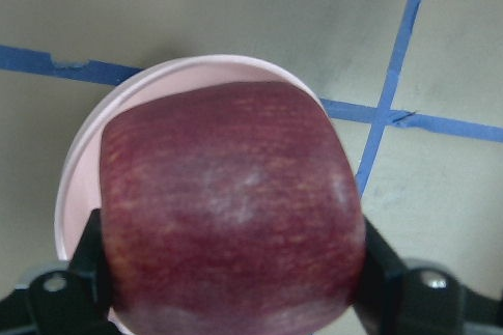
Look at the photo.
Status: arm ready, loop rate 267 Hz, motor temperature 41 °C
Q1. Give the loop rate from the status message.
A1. 267 Hz

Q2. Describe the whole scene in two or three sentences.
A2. A large, shiny dark red object, possibly an apple, fills the middle of the view between the black fingers of a gripper. Behind it is a round pale pink container, such as a bowl or plate. Both are above a greyish-beige surface marked with crossing strips of blue tape.

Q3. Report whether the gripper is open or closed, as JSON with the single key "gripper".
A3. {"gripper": "open"}

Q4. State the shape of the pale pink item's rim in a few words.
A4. Round, like a circle

